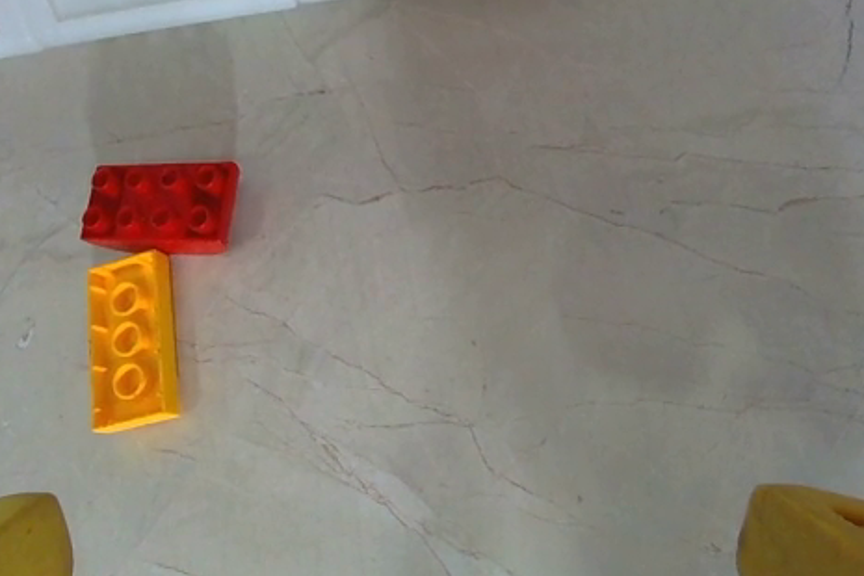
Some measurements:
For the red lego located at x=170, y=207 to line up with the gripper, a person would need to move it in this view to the right.
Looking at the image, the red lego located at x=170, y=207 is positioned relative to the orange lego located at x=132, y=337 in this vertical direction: up.
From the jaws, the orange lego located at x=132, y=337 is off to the left as seen in the photo.
